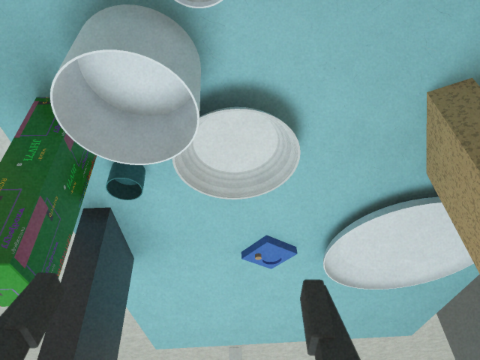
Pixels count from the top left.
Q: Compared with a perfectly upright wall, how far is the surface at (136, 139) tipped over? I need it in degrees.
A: 1 deg
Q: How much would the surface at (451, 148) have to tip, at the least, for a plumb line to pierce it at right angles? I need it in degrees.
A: 90 deg
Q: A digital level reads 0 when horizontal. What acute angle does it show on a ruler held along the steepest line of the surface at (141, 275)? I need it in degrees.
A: 0 deg
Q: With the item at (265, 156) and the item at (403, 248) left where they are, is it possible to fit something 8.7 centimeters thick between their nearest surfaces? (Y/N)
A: Y
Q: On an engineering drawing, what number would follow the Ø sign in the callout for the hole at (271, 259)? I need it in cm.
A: 3.1 centimeters
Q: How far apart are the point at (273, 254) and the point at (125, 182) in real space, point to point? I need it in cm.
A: 25.9 centimeters
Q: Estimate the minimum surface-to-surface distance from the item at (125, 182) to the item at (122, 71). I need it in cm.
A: 6.7 centimeters
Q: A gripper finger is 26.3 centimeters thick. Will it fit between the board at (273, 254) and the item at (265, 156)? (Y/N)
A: N
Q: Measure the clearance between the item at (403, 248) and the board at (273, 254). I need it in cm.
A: 4.1 centimeters
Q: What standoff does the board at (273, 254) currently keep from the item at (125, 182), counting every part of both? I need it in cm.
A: 21.0 centimeters
